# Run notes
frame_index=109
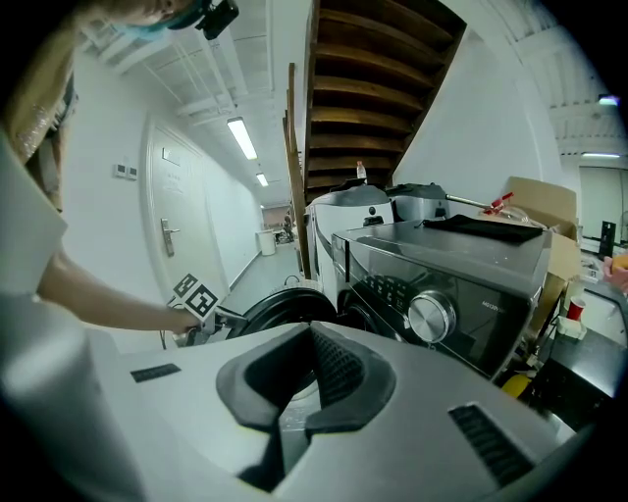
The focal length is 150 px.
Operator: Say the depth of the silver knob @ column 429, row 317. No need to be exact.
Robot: approximately 14 centimetres
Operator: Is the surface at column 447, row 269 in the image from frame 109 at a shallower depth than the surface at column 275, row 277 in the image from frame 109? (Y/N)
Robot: Y
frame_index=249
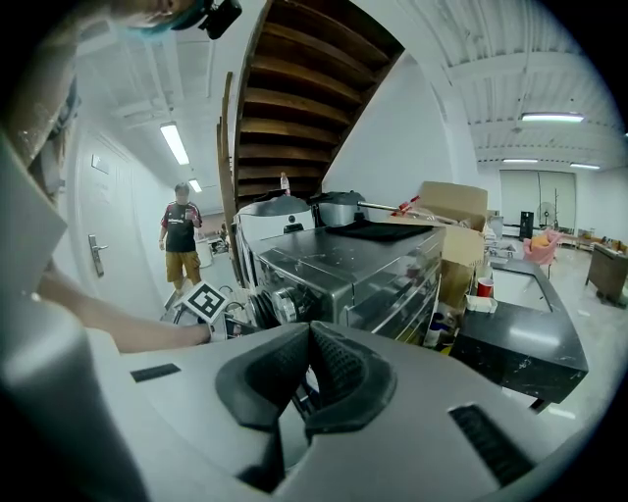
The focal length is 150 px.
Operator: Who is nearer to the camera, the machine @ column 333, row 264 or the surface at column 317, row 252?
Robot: the machine @ column 333, row 264
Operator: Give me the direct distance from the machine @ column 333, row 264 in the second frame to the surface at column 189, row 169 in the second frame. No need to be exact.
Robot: approximately 421 centimetres
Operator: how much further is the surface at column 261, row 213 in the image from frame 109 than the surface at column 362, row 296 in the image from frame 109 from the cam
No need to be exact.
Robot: approximately 414 centimetres
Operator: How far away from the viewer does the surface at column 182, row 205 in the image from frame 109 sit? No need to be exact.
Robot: approximately 129 centimetres
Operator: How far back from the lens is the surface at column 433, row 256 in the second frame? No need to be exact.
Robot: approximately 33 centimetres
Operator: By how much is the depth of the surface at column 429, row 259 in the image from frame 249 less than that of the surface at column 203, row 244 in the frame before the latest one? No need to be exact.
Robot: 133 centimetres
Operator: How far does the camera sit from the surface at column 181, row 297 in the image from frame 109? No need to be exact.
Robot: approximately 22 centimetres
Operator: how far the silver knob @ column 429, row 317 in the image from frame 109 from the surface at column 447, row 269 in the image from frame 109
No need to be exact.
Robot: approximately 6 centimetres
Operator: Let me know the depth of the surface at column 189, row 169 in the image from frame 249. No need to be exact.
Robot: approximately 263 centimetres
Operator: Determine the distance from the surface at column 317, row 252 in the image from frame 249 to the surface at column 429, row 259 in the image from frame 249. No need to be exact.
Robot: approximately 29 centimetres
